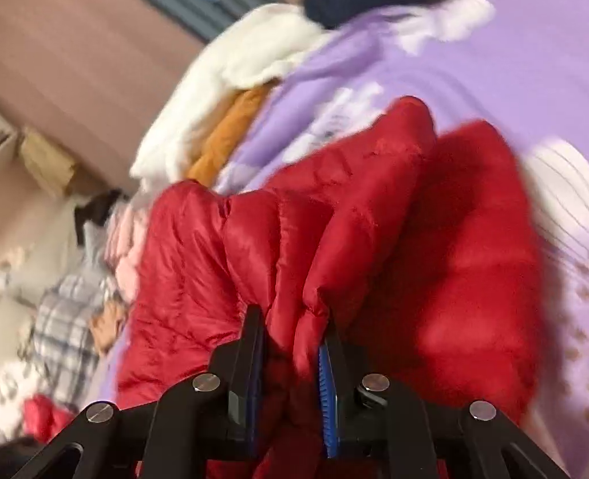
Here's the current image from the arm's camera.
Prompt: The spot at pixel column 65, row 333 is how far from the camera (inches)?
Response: 39.6

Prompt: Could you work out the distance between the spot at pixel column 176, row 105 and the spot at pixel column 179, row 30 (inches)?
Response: 28.9

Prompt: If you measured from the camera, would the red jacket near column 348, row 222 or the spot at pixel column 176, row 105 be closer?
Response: red jacket near column 348, row 222

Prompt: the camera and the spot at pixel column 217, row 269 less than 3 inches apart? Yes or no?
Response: no

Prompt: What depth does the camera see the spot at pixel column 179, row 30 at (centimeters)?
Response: 117.5

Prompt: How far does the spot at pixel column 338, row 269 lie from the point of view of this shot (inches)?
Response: 4.6

